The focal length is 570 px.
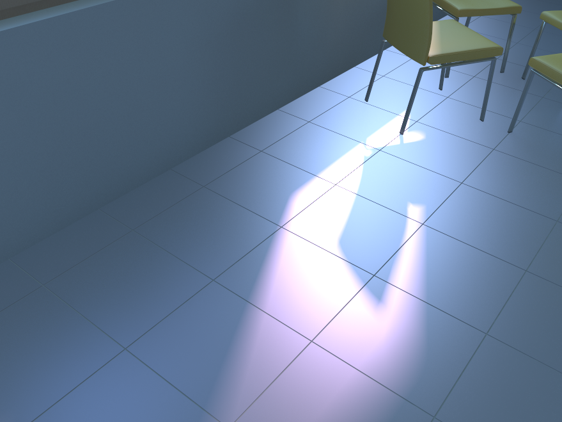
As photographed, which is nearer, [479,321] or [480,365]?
[480,365]

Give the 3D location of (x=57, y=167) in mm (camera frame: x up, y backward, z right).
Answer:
(143, -1878, -733)

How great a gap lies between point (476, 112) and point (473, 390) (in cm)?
169

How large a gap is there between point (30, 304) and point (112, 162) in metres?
0.59

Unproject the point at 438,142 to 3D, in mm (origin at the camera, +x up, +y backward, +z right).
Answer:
(312, -2568, 721)

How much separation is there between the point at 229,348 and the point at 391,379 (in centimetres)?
46

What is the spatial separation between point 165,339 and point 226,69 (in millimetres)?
1196

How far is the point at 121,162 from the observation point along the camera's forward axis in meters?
2.09

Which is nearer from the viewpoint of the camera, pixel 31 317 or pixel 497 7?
pixel 31 317

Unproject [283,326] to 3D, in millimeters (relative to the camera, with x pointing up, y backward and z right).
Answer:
(-340, -1681, 8)

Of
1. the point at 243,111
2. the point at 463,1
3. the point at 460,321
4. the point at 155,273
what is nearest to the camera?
the point at 460,321

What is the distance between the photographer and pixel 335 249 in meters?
1.96

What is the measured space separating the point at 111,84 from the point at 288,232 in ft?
2.58

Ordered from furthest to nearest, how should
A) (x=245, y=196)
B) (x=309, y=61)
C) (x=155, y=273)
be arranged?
(x=309, y=61) > (x=245, y=196) > (x=155, y=273)

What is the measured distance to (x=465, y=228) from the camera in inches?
81.6

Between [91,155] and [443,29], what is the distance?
1.72 m

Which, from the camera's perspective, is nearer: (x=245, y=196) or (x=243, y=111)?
(x=245, y=196)

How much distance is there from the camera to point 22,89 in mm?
1669

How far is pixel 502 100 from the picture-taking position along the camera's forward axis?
2940mm

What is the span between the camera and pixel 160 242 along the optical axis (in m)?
1.96

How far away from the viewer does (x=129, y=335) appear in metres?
1.64

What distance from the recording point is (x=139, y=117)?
6.80 ft

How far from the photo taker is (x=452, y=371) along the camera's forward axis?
61.7 inches
